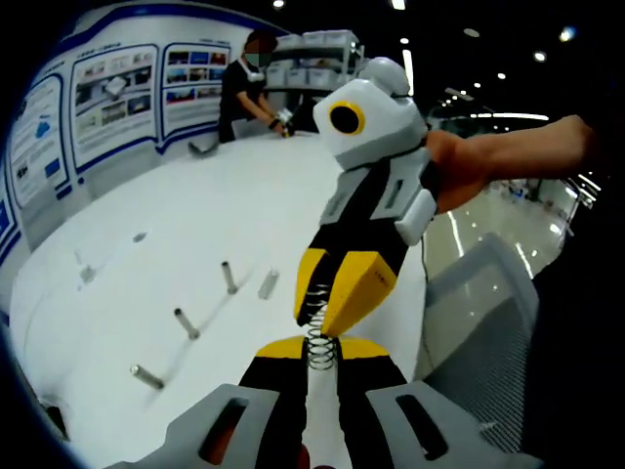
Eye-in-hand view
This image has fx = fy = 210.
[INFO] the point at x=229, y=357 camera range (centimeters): 21.1
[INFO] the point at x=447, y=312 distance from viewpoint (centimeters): 28.3
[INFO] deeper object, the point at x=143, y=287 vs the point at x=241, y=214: point at x=241, y=214
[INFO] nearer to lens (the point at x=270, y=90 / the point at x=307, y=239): point at x=307, y=239
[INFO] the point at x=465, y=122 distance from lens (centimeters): 374.1
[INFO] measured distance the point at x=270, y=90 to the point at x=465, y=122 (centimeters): 493.7
